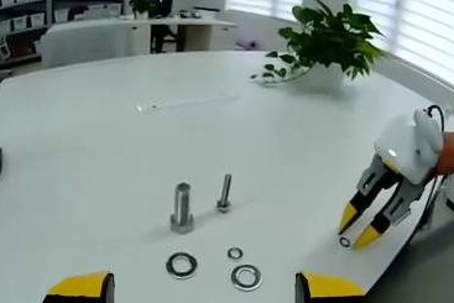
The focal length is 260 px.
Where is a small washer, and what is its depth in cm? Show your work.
Position in the image: (175, 257)
Opposite edges: (166, 265), (197, 265)
Size in pixels = 197 - 166 = 31 px
Physical size ≈ 3.6 cm
Distance from the camera = focal length × physical size / size in pixels = 260 × 3.6 / 31 = 30.2 cm
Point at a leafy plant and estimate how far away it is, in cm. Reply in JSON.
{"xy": [328, 37], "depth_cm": 77.1}
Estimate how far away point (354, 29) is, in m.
0.75
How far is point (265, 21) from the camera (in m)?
3.19
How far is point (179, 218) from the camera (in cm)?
32.2
